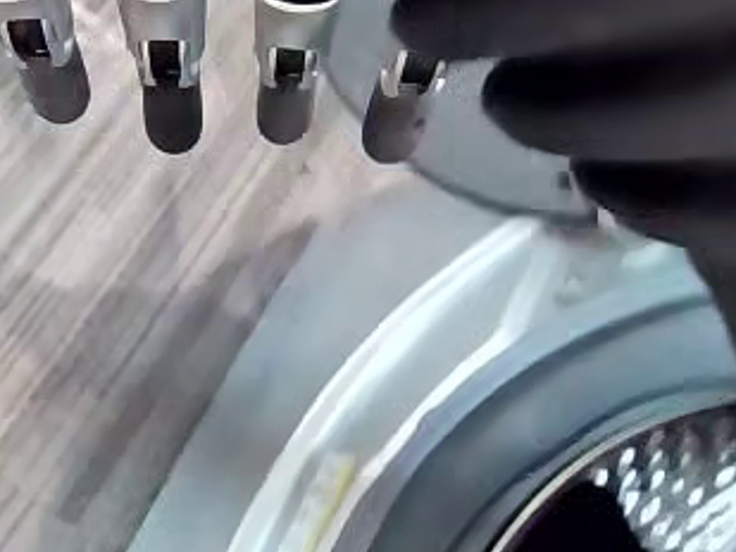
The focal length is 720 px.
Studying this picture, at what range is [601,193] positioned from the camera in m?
0.100

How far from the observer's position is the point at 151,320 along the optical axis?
0.584 m

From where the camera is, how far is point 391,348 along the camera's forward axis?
14.68 inches

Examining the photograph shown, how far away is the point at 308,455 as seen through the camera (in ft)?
1.231

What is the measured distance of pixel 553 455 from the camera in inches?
12.95

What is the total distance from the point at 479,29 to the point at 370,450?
310 mm

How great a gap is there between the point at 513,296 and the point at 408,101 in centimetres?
21.2

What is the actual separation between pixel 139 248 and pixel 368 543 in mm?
333

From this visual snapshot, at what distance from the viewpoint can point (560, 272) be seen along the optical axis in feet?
1.150

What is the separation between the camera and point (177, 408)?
0.594 metres

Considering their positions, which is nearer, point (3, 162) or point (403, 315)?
point (403, 315)

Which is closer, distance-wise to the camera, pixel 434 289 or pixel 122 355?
pixel 434 289

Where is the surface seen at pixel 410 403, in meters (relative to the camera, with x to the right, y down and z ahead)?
(0.021, 0.062, 0.361)

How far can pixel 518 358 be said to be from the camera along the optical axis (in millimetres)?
343

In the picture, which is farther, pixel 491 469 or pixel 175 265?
pixel 175 265

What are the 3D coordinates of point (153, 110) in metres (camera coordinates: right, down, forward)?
(-0.055, -0.042, 0.178)

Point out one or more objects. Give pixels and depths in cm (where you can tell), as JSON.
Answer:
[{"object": "small yellow sticker", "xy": [310, 517], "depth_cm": 36.2}, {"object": "silver ring", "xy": [351, 396]}]

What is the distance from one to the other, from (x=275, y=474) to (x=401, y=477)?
7.4cm
